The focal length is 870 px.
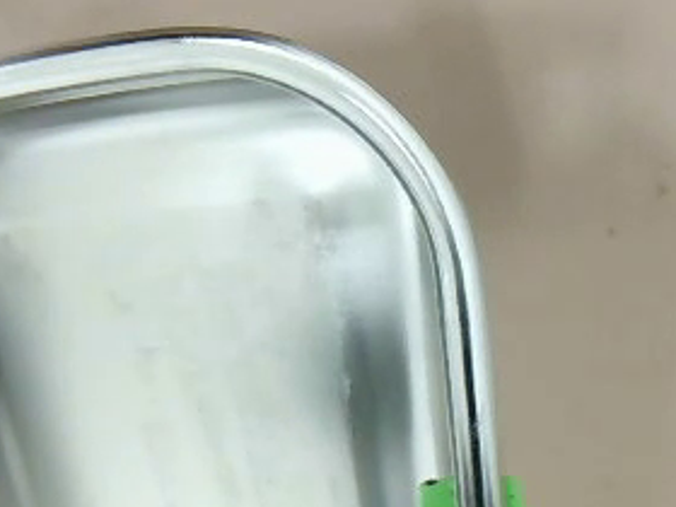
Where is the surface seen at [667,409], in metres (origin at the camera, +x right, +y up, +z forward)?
(0.135, -0.063, 0.341)

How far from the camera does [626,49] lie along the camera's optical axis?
1.060ft

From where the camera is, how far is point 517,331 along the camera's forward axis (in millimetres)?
348

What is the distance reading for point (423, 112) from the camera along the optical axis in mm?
341

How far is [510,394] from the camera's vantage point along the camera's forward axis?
35.3 centimetres

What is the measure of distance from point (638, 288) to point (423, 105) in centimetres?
11.2

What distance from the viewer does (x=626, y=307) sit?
1.109ft

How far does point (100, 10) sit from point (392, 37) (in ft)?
0.411

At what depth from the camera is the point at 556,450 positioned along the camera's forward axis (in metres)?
0.353

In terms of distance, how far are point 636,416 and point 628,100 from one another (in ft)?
0.426

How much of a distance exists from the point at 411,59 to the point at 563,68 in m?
0.059

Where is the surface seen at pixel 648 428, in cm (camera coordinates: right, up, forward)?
(12.8, -7.2, 34.4)

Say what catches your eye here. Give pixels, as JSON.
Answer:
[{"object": "held container", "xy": [61, 418]}]

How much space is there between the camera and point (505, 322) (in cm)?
34.8

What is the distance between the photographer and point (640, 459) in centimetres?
34.7
